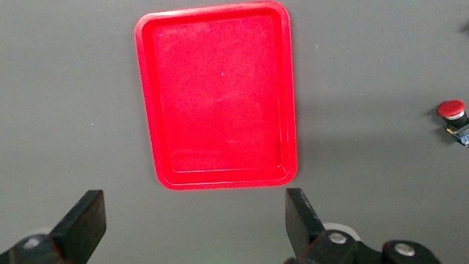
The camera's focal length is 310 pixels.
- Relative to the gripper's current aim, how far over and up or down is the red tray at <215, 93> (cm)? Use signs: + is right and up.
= [0.9, 2.4]
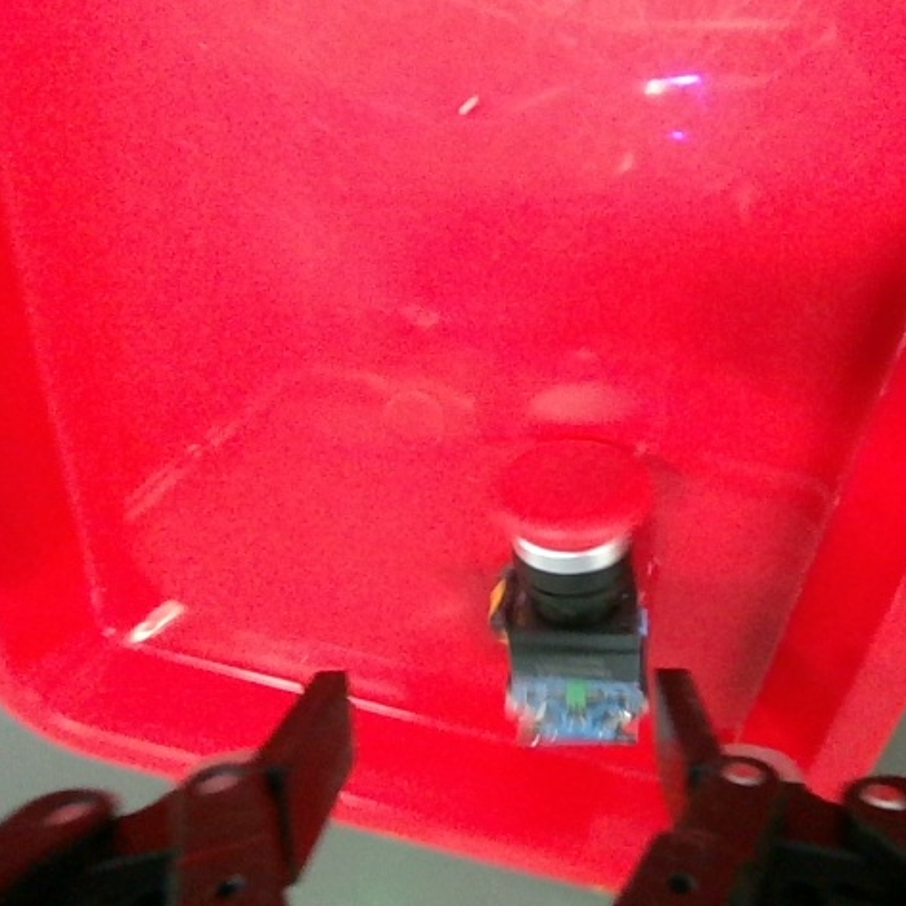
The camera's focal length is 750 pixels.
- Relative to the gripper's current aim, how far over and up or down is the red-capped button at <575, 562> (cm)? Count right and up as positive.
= [1.6, 3.5]
